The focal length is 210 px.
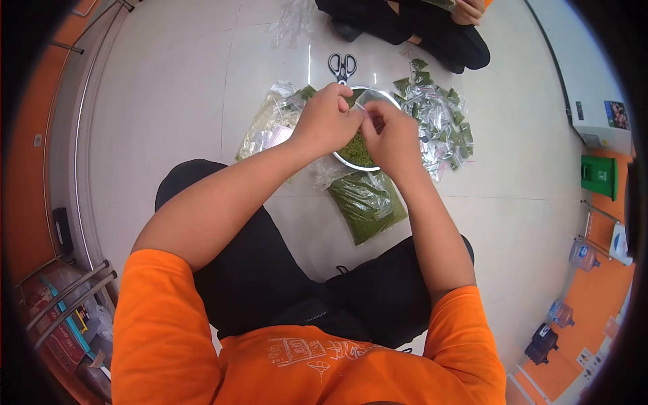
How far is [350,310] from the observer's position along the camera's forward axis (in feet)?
1.26

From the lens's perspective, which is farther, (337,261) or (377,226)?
(337,261)

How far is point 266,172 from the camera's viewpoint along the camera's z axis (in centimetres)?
23.3

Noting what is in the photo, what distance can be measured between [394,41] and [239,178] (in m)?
0.68

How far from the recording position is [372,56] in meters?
0.52

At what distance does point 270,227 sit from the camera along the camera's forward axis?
36.3cm

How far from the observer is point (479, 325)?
0.21m

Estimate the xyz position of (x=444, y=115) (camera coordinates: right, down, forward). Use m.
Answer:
(0.390, -0.304, 0.540)

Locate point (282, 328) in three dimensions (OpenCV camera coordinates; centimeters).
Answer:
(-7.4, 21.1, 32.2)

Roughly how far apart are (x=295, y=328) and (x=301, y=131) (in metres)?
0.32

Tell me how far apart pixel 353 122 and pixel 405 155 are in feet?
0.28

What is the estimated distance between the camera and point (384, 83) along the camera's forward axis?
1.799ft

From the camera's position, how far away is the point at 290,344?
231 millimetres

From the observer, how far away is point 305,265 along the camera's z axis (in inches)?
25.38

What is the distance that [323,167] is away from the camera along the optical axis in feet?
1.85

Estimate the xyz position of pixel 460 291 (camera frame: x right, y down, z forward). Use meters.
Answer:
(0.222, 0.132, 0.266)

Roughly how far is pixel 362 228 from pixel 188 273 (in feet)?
1.59

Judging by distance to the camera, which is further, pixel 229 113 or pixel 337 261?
pixel 337 261

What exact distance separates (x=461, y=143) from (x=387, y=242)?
1.460 feet

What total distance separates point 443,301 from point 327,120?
329 millimetres
